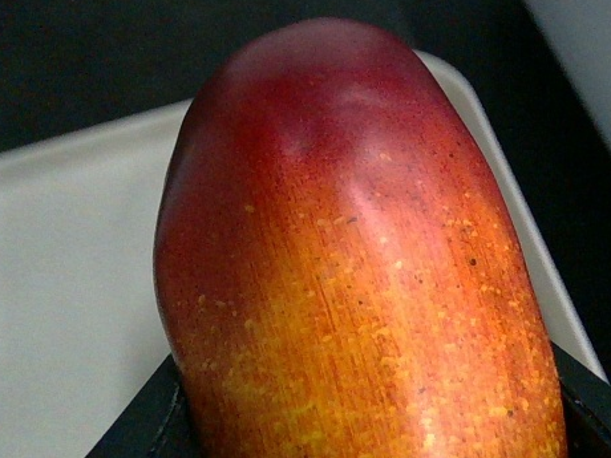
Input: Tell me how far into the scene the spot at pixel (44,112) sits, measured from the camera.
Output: Depth: 0.245 m.
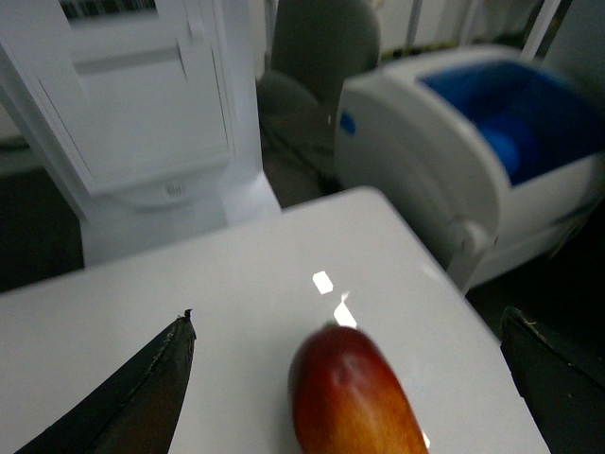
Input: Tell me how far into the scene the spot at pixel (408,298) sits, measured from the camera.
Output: Depth: 0.290 m.
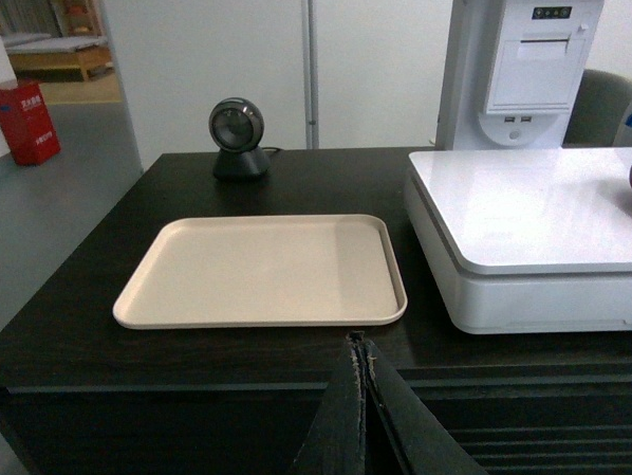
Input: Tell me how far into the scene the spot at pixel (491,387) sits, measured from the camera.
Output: Depth: 0.369 m.
